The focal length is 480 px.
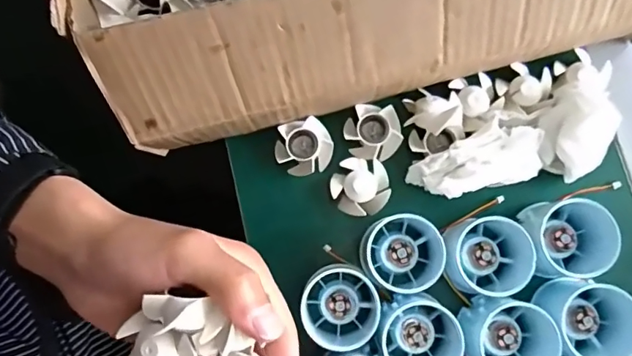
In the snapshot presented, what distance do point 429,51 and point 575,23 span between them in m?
0.10

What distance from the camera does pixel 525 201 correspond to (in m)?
0.36

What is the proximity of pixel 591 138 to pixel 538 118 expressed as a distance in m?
0.04

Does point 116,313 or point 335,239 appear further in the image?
point 335,239

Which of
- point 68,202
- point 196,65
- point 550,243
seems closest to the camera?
point 68,202

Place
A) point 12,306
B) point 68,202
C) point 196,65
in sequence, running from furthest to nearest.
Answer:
point 12,306, point 196,65, point 68,202

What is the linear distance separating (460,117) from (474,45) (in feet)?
0.19

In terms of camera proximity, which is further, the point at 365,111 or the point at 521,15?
the point at 365,111

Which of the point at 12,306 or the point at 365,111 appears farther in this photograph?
the point at 12,306

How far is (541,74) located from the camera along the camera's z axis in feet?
1.20

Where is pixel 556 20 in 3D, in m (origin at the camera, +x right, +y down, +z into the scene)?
(0.158, -0.104, 0.310)

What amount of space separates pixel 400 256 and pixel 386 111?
0.357 ft

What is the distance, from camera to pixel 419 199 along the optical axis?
361 mm

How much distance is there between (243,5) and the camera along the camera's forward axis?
268mm

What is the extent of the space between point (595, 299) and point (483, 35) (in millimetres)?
203

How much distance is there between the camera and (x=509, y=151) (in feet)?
1.09

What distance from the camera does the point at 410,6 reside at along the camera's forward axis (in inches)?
11.41

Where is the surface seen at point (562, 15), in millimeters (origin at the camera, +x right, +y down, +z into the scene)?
(161, -107, 308)

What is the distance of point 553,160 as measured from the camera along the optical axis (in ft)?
1.17

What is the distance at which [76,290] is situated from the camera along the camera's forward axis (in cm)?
26.8

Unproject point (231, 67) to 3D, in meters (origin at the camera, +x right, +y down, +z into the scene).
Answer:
(-0.053, -0.069, 0.298)

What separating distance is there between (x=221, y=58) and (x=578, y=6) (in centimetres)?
23.3

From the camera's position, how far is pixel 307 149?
1.225ft
